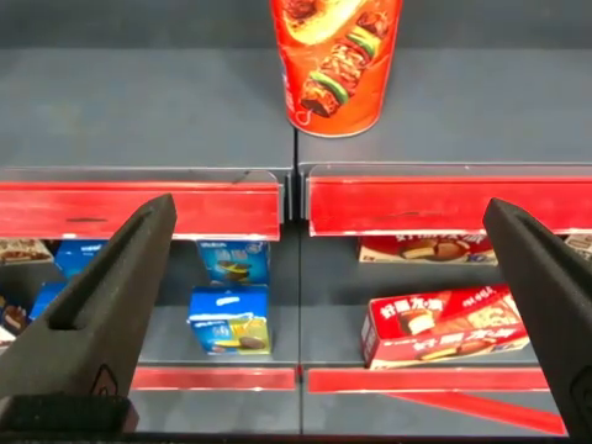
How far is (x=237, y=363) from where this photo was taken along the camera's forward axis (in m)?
0.546

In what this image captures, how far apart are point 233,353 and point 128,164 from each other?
13.86 inches

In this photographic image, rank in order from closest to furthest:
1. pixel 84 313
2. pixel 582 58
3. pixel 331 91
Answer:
pixel 84 313 < pixel 331 91 < pixel 582 58

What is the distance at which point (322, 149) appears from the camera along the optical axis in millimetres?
279

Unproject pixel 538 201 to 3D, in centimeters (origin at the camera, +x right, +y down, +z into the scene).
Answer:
(15.9, -1.3, 26.0)

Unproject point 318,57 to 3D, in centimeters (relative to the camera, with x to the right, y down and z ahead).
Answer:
(1.4, -10.0, 24.3)

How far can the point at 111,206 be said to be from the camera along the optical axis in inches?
10.60

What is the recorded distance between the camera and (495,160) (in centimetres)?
26.5

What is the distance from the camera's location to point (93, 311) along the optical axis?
81 millimetres

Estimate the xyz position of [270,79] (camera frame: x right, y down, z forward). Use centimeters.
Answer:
(-2.0, -11.5, 32.6)

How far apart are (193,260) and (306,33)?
0.462 metres

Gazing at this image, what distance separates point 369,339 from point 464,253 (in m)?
0.225

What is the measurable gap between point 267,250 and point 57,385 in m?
0.484

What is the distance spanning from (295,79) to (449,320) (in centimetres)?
36.5

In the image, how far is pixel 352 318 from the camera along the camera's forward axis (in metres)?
0.592

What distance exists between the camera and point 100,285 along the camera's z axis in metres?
0.087

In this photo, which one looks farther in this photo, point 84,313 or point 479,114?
point 479,114

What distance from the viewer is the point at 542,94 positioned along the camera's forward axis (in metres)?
0.302

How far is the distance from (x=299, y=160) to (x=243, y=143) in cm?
4.2

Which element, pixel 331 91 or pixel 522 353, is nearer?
pixel 331 91

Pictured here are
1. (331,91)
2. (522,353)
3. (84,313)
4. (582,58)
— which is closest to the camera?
(84,313)

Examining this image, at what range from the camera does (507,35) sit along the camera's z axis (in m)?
0.342
